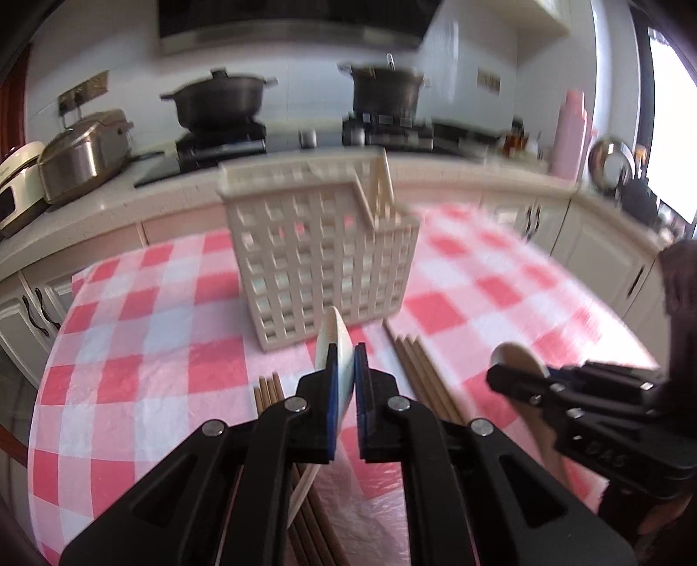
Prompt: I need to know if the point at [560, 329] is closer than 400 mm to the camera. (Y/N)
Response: Y

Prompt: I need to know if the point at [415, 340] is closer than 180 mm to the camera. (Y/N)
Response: N

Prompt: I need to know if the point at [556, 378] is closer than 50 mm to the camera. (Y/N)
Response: N

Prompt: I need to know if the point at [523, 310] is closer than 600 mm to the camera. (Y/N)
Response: Y

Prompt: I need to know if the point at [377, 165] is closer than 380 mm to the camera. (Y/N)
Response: Y

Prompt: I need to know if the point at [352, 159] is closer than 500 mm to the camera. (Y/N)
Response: Y

